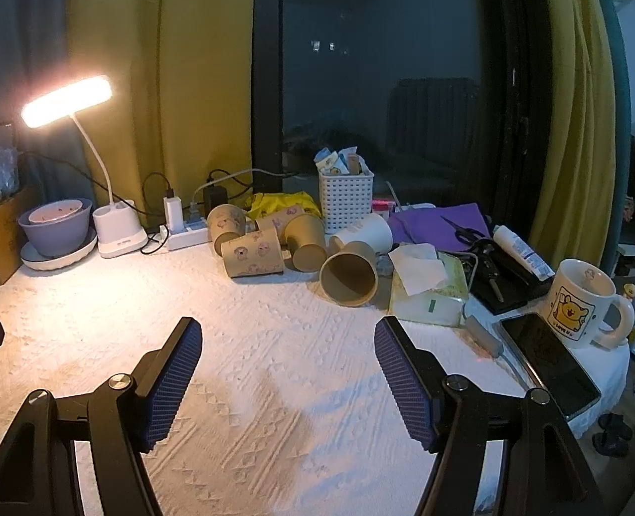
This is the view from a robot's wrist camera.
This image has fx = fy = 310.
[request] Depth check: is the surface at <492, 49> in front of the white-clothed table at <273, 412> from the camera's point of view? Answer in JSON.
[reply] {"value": false}
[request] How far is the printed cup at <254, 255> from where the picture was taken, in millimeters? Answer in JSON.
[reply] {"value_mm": 423}
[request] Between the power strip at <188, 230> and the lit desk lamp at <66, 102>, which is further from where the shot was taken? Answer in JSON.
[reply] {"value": "power strip"}
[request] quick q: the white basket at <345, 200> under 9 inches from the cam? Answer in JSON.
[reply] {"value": false}
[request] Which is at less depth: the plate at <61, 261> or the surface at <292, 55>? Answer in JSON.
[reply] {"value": "plate at <61, 261>"}
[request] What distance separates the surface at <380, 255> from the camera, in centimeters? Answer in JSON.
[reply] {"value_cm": 50.1}
